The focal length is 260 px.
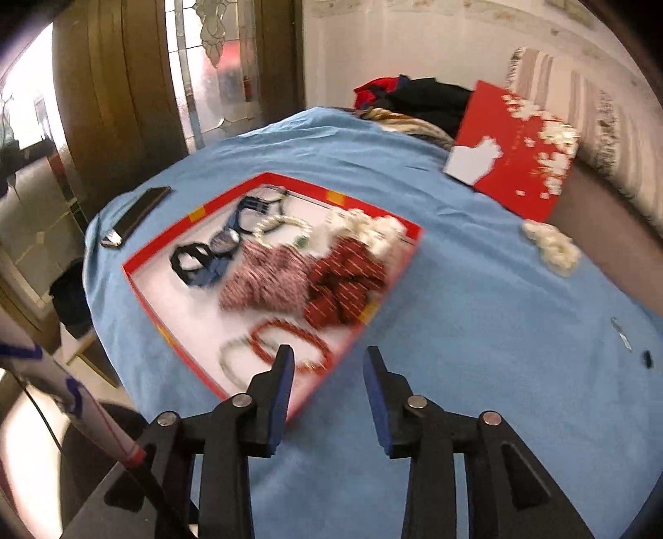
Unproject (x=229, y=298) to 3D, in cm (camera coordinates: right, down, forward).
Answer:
(-8.2, 1.0, 20.4)

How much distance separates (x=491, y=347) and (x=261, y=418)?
0.23 meters

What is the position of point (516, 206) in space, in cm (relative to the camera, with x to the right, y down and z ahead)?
(35.9, -15.1, 36.8)

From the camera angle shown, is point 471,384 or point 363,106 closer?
point 471,384

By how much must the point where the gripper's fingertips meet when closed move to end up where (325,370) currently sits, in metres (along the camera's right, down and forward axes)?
(-0.002, 0.023, 0.042)

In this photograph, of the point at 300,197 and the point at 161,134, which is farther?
the point at 161,134

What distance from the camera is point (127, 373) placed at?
0.19 m

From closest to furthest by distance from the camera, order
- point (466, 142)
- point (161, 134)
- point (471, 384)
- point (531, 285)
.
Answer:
point (471, 384) → point (531, 285) → point (466, 142) → point (161, 134)

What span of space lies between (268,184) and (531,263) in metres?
0.42

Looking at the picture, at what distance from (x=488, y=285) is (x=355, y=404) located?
20.7 centimetres

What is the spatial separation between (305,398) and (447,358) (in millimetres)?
132

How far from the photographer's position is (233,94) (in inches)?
28.63

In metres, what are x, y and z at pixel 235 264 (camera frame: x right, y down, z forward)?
(-0.100, -0.024, 0.264)

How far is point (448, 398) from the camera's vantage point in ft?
0.60

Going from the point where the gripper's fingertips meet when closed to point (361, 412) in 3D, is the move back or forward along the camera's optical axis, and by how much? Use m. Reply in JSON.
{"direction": "forward", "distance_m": 0.048}

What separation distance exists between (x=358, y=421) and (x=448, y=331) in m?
0.12

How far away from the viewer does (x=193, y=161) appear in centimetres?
47.8

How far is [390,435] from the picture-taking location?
66mm

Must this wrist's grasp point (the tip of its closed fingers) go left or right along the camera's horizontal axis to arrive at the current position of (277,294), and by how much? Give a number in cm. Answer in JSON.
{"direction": "left", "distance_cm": 4.3}

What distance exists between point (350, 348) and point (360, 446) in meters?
0.09

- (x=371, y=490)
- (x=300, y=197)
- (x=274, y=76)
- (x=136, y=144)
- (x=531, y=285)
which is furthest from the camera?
(x=274, y=76)

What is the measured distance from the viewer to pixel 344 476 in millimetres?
144

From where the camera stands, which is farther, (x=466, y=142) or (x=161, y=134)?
(x=161, y=134)

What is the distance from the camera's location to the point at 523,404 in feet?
0.56

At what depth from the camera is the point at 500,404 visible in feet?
0.57

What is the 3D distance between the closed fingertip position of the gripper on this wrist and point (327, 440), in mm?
83

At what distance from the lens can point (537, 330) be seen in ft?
0.72
